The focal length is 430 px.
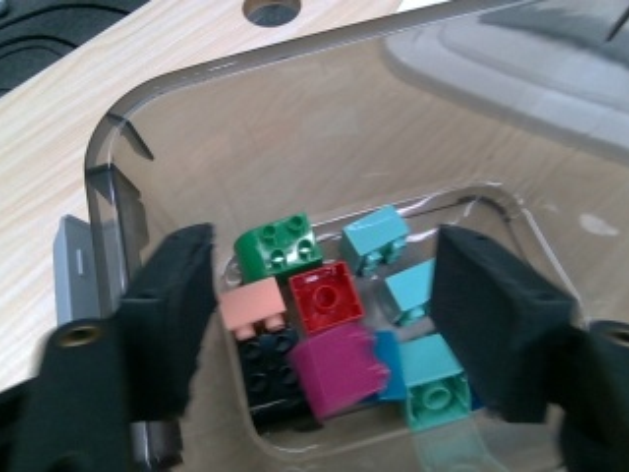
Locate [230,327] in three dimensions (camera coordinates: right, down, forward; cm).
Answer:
(-4.3, 4.6, 21.4)

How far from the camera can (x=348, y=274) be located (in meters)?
0.228

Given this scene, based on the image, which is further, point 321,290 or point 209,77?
point 321,290

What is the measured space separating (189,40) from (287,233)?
0.680ft

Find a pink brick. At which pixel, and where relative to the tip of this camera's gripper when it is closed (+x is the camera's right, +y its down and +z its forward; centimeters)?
(252, 303), offset (-3.4, 2.7, 10.5)

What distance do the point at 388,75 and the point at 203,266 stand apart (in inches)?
5.29

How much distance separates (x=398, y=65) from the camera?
182mm

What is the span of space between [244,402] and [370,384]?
7.4 cm

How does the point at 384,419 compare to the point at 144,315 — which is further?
the point at 384,419

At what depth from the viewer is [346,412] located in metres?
0.227

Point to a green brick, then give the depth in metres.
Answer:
(282,240), 0.242 metres

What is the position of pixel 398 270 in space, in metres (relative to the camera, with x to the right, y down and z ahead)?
(0.049, 0.020, 0.258)

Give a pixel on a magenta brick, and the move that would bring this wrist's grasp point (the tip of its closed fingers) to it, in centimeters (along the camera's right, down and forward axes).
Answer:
[339,366], offset (0.9, 5.4, 8.8)

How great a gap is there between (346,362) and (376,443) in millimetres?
55

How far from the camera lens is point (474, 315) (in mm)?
87

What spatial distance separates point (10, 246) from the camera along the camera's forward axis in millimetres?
267

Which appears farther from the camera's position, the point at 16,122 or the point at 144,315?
the point at 16,122

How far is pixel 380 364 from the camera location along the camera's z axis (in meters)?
0.204

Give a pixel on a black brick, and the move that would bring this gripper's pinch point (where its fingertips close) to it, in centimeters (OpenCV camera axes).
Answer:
[272, 366], offset (-2.4, 5.9, 10.3)

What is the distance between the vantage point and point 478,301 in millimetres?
86

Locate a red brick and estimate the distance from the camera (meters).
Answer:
[323,295], 0.228 meters

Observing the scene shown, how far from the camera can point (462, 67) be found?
0.196 meters
